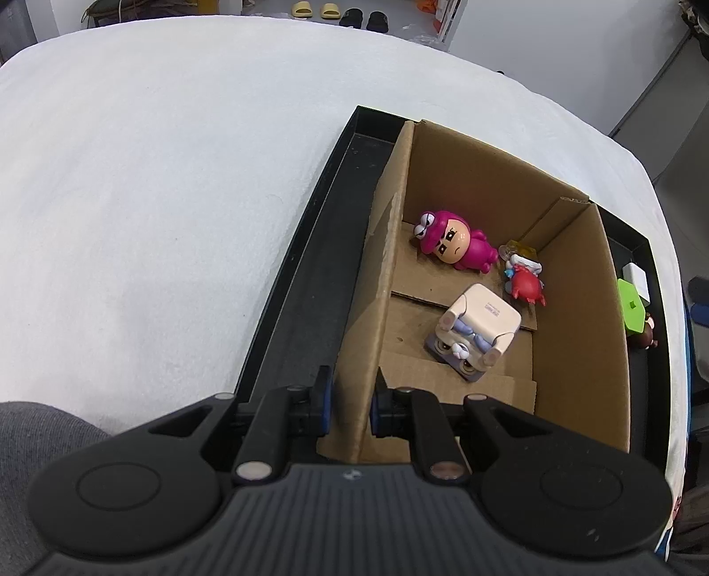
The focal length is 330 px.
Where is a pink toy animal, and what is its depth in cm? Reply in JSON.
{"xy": [444, 232], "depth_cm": 19.4}
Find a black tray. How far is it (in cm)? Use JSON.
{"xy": [629, 244], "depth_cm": 28.9}
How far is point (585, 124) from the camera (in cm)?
42.0
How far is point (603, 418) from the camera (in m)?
0.125
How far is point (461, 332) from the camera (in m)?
0.173
